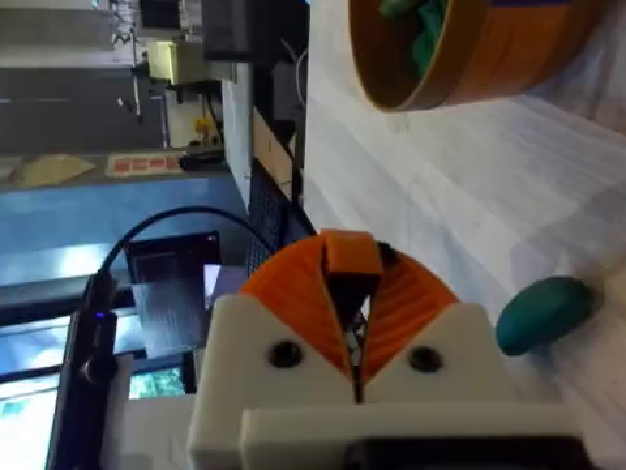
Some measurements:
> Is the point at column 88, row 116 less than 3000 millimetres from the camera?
No.
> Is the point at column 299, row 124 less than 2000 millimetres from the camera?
Yes.
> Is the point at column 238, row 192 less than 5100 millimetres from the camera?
Yes.
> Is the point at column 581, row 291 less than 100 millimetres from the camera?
No.
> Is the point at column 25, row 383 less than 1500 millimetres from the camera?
No.
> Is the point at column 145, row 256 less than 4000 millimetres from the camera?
Yes.
